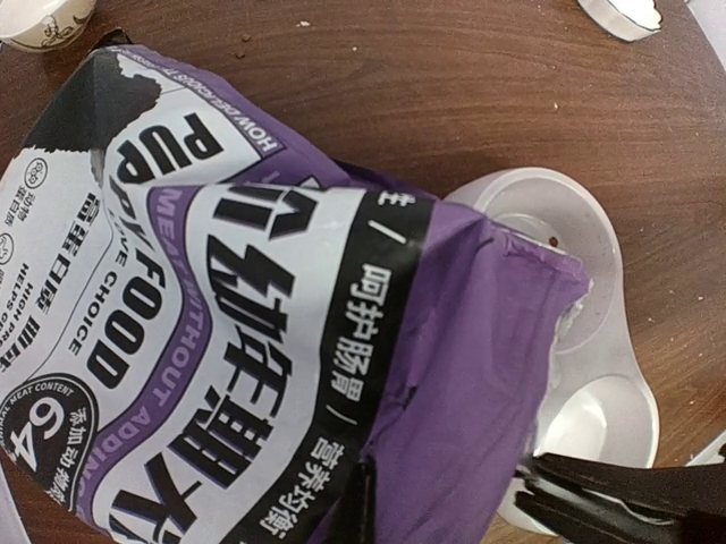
Can you see whether the point at (692, 300) or the point at (324, 177) is farther from the camera?
[A] the point at (324, 177)
[B] the point at (692, 300)
Answer:
B
the depth at the point at (591, 149)?
[A] 320 millimeters
[B] 152 millimeters
[C] 72 millimeters
Answer:
A
Work out how much farther the point at (631, 299) lies from the camera than the point at (184, 152) does.
[A] 404 millimeters
[B] 194 millimeters
[C] 842 millimeters
Answer:
B
How far off is the point at (589, 325) from whoever took this picture?
[A] 456 millimeters
[B] 246 millimeters
Answer:
B
